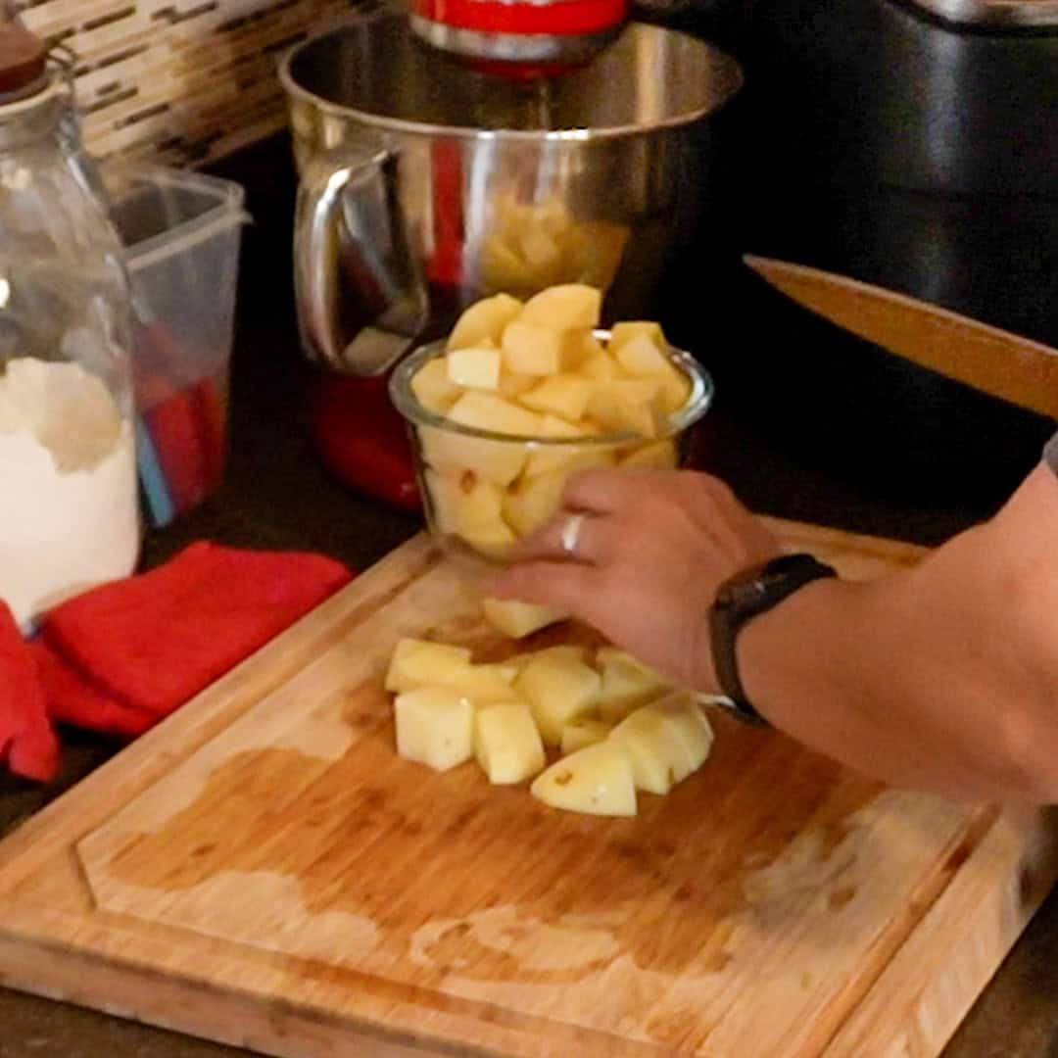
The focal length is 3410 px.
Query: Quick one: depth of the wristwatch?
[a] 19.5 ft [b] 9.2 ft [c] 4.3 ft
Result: c
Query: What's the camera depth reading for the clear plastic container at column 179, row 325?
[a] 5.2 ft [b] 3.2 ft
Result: a
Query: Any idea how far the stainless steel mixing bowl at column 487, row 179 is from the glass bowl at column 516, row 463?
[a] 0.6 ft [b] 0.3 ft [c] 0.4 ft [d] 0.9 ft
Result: c
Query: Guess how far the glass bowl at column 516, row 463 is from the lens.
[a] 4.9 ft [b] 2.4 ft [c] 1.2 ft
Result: a
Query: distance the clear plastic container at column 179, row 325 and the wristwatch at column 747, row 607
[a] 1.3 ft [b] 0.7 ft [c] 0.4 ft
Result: a
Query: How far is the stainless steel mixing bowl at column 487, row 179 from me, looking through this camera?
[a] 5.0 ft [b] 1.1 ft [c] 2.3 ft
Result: a
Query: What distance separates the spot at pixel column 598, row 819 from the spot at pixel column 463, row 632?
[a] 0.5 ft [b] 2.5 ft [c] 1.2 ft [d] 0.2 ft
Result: a
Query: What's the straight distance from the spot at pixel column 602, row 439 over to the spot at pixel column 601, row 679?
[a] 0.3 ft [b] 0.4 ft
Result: b
